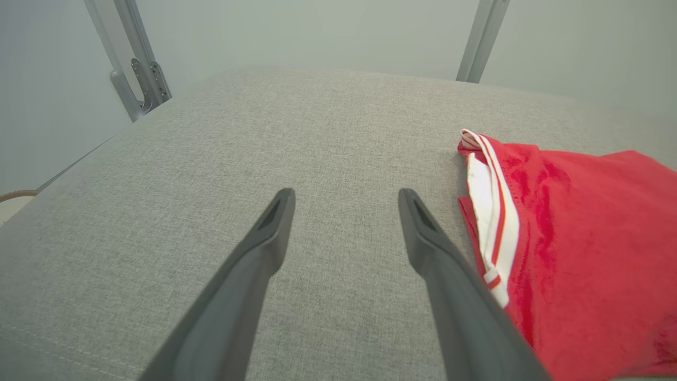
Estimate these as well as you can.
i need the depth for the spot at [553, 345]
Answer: 13.1 centimeters.
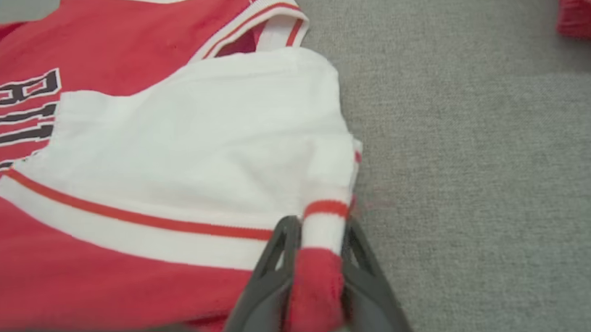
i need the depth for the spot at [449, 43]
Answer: 19.3 centimeters.
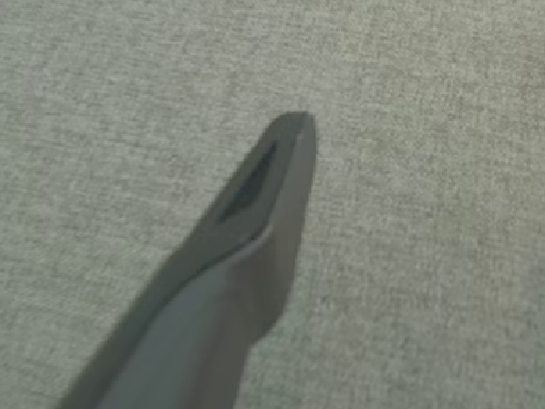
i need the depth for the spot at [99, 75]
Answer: 16.0 centimeters.
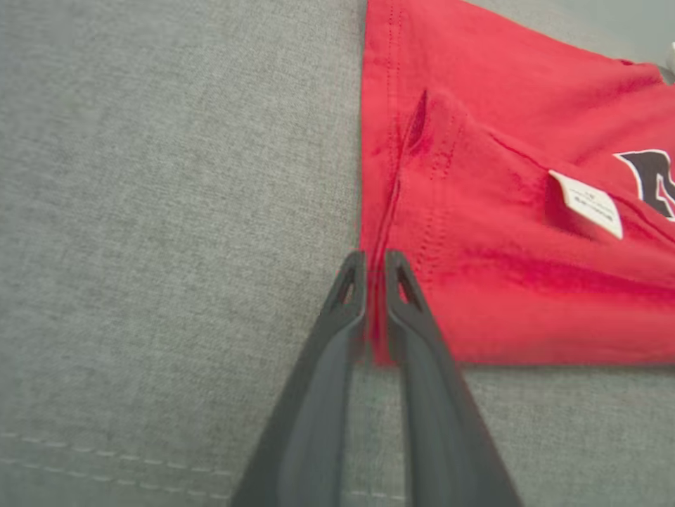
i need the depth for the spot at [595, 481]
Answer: 11.1 centimeters.
